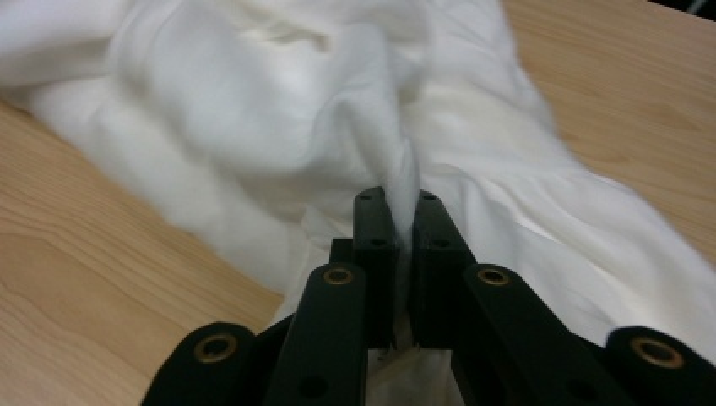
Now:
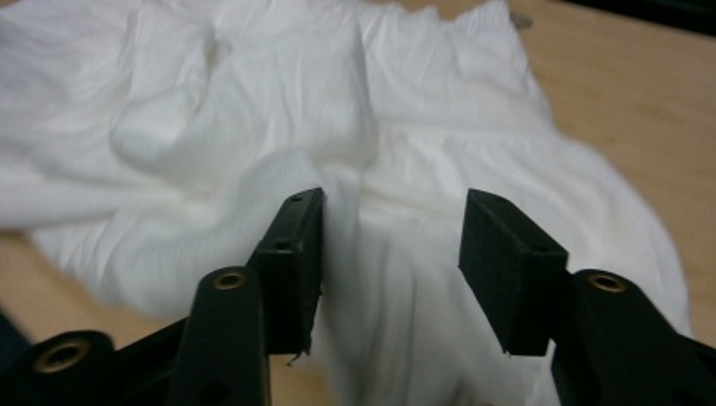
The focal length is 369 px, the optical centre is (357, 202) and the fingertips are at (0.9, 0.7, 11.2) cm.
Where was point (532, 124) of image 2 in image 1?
[539, 146]
